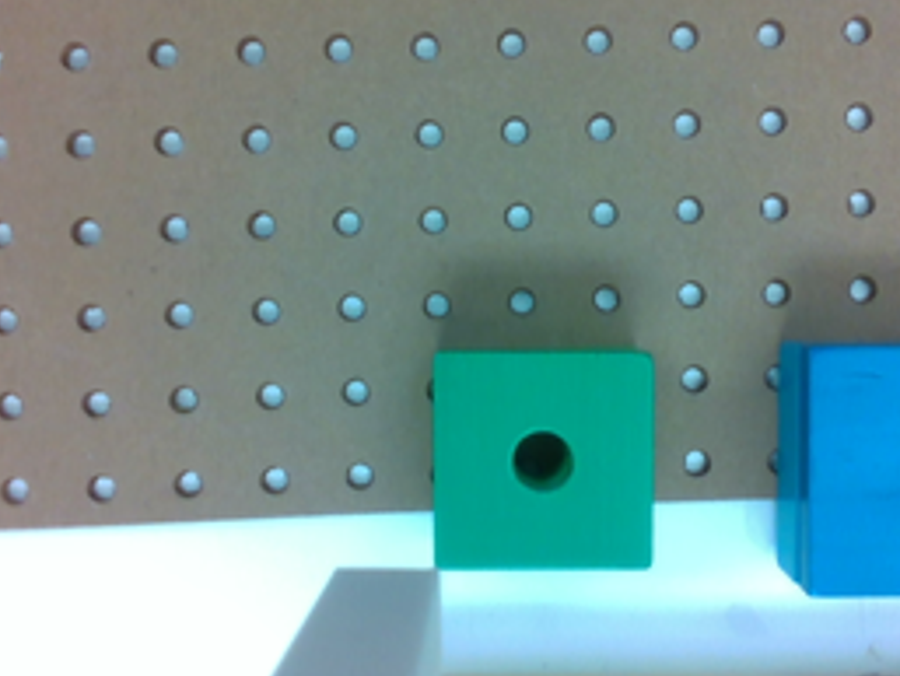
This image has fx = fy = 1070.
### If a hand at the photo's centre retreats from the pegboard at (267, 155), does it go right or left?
Right.

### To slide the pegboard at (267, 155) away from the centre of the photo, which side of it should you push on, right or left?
Right.

